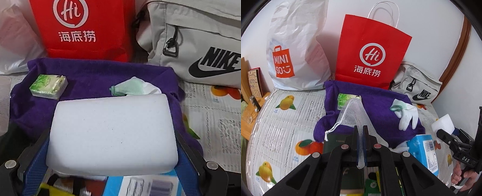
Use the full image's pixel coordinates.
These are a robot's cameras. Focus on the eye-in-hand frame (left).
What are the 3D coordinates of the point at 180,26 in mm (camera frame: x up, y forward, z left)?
(137, 286, -118)

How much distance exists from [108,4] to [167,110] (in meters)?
0.261

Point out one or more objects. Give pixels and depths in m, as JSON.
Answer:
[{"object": "thick white sponge block", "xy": [112, 130], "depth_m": 0.099}, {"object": "grey Nike bag", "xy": [208, 41], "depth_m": 0.278}, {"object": "green tissue pack", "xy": [49, 87], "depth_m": 0.332}]

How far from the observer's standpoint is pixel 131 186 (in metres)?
0.167

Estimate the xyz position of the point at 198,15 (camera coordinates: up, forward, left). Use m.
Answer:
(0.156, 0.267, -0.155)

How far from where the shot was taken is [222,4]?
0.281 metres

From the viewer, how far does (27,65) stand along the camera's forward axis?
0.380 metres

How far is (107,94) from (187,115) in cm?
16.6

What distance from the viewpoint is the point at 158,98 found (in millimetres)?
110

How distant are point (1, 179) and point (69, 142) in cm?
4.8

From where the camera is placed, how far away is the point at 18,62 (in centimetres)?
38.3

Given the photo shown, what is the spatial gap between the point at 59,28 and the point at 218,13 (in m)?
0.351

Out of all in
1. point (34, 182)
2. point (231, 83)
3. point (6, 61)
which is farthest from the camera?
point (6, 61)

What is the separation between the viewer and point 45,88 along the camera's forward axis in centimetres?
33.3

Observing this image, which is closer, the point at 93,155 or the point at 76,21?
the point at 93,155

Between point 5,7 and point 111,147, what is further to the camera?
point 5,7

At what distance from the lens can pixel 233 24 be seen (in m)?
0.258

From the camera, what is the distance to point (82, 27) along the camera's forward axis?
1.076ft
